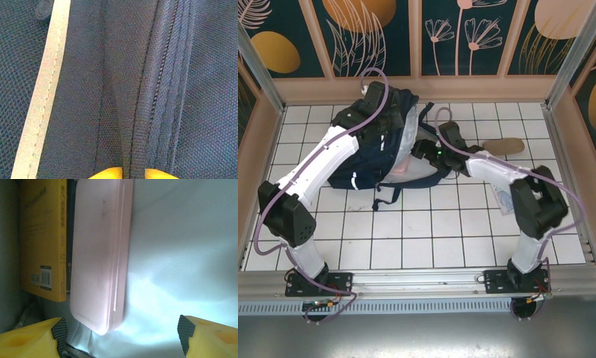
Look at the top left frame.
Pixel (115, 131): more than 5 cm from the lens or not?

yes

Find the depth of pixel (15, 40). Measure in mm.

133

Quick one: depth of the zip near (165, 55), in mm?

89

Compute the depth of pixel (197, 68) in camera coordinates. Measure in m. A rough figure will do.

0.11

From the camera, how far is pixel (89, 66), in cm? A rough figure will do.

12

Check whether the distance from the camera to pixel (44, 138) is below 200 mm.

yes

